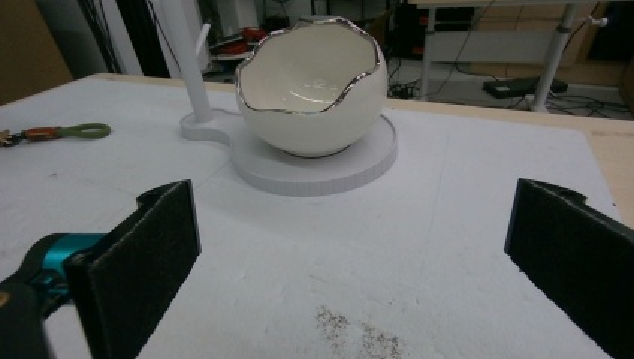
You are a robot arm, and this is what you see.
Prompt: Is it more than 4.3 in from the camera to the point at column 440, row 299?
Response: yes

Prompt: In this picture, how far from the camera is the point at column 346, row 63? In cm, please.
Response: Somewhere near 30.2 cm.

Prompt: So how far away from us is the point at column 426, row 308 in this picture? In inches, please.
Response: Roughly 7.2 in.

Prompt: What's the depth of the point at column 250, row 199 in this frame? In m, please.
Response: Its depth is about 0.275 m.

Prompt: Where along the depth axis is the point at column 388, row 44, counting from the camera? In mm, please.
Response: 2629 mm or so.

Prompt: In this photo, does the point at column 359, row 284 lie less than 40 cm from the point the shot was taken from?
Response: yes

